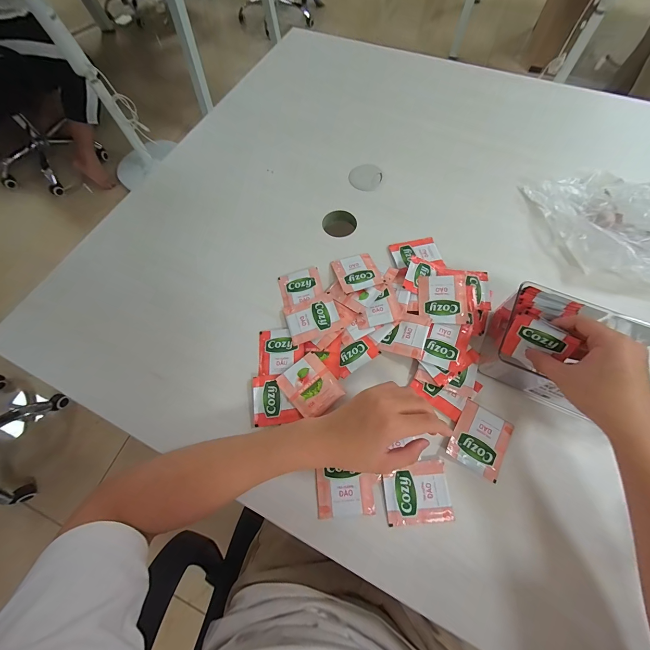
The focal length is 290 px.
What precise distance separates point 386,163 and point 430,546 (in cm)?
60.8

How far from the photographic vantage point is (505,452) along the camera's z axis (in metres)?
0.36

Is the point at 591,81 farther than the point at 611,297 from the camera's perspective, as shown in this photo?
Yes

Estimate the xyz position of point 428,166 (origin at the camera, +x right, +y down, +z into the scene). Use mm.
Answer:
(199, -305, 560)

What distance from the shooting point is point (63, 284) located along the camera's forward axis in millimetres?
509

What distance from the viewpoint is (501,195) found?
0.53 metres

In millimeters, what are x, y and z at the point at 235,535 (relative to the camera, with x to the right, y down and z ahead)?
(-182, 426, 588)

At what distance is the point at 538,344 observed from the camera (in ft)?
1.14

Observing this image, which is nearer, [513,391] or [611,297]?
[513,391]

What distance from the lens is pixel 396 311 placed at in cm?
41.8

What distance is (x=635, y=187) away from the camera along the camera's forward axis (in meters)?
0.50

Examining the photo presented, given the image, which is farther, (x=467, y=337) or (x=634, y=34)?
(x=634, y=34)

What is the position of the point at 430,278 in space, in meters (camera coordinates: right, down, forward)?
(0.158, -0.069, 0.433)

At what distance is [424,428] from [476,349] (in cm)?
17.2

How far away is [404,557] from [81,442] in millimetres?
1377

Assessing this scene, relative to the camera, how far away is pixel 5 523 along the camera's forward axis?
1.09 metres

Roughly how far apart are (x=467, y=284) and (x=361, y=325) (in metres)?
0.17

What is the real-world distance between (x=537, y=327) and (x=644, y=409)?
0.371ft

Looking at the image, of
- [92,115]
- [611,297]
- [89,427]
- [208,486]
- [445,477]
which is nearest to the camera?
[208,486]

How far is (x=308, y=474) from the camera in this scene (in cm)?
35.5

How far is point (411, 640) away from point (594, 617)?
21.4 centimetres

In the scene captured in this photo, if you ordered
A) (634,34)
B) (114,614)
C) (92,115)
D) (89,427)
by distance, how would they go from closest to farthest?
1. (114,614)
2. (89,427)
3. (92,115)
4. (634,34)

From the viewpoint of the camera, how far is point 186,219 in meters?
0.52
